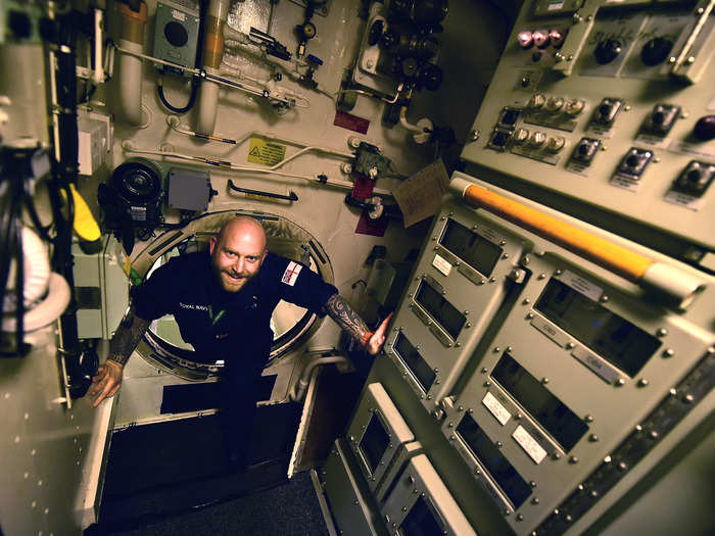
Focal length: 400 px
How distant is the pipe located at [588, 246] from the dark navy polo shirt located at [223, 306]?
~1.07 m.
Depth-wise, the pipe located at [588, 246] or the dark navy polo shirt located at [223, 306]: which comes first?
The pipe.
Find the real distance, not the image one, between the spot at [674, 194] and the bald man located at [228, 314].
~1.23 m.
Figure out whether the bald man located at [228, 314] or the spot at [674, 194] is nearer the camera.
The spot at [674, 194].
